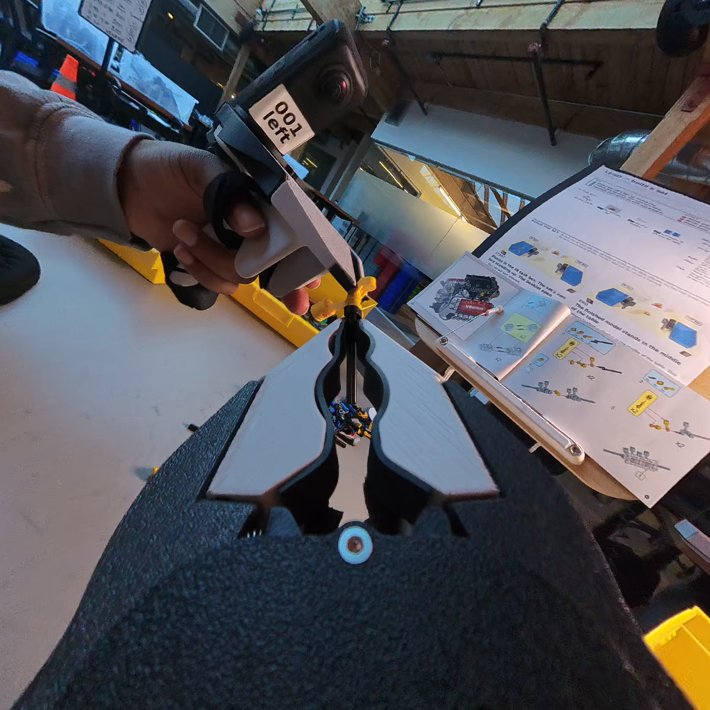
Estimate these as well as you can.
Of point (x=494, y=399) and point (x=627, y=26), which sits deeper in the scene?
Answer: I'd go with point (x=627, y=26).
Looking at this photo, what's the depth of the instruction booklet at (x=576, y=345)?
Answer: 36.1cm, roughly.
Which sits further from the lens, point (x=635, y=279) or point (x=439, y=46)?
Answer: Farther: point (x=439, y=46)
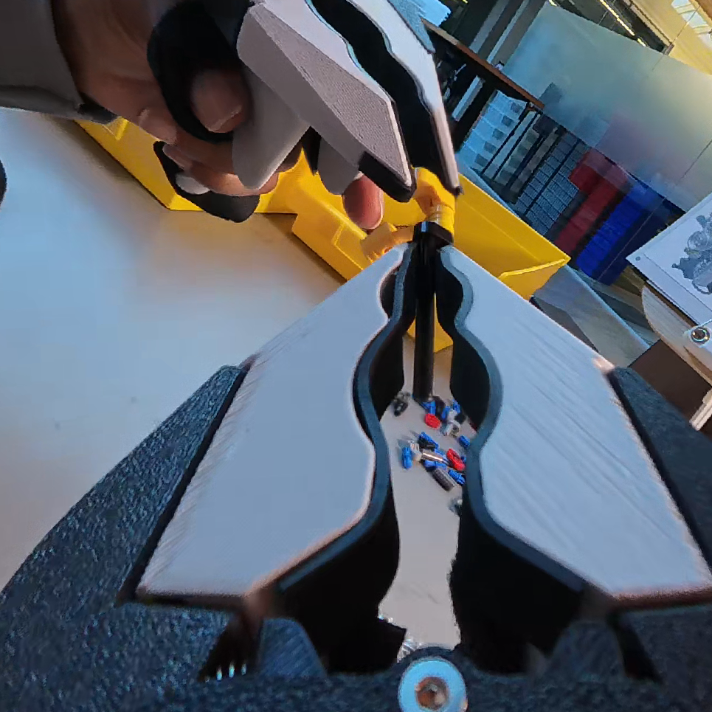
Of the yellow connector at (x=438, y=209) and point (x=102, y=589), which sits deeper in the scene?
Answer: I'd go with the yellow connector at (x=438, y=209).
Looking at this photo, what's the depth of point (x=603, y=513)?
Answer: 7.1cm, roughly.
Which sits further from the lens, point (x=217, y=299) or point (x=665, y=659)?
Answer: Farther: point (x=217, y=299)
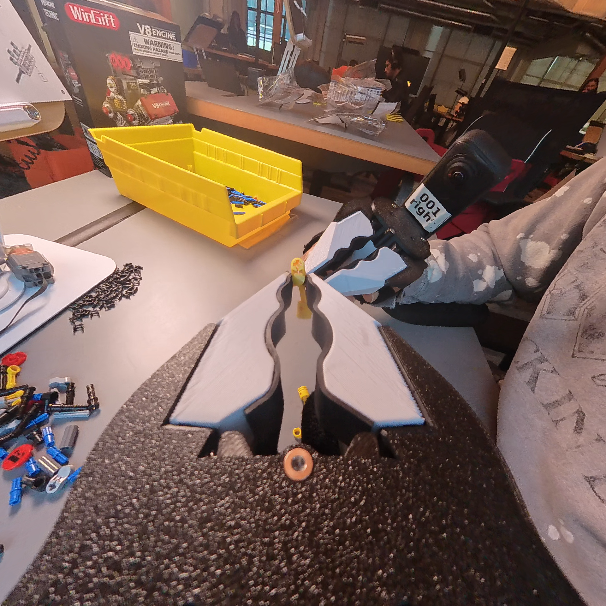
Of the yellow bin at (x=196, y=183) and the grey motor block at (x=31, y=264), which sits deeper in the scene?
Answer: I'd go with the yellow bin.
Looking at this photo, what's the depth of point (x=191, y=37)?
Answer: 248.1cm, roughly.
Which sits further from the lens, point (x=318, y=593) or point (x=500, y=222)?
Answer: Farther: point (x=500, y=222)
